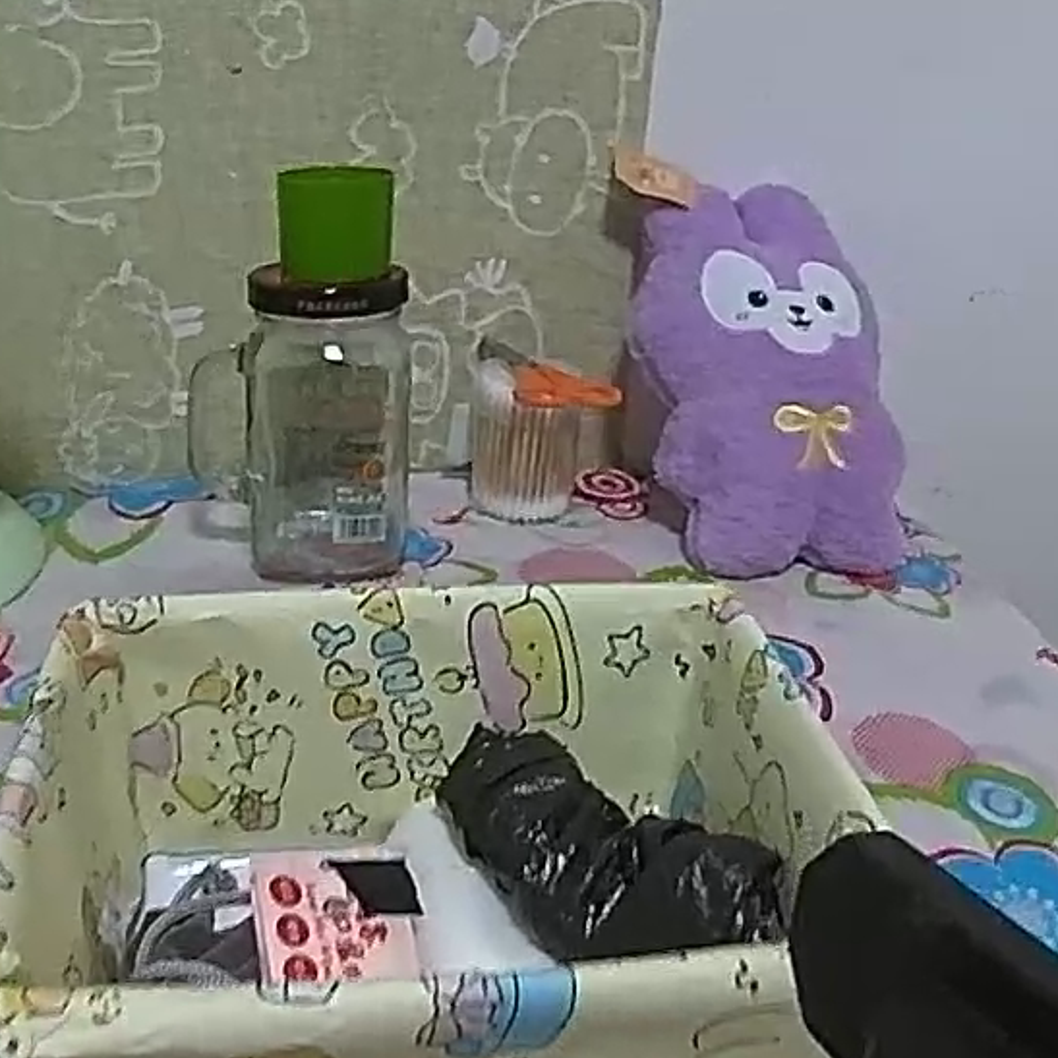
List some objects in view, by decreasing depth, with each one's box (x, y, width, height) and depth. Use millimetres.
- cotton swab container: [470, 350, 151, 172]; 589 mm
- purple plush toy: [631, 186, 276, 390]; 553 mm
- glass jar: [188, 263, 224, 319]; 510 mm
- green cup: [277, 164, 118, 120]; 476 mm
- black plastic bag: [435, 727, 350, 234]; 300 mm

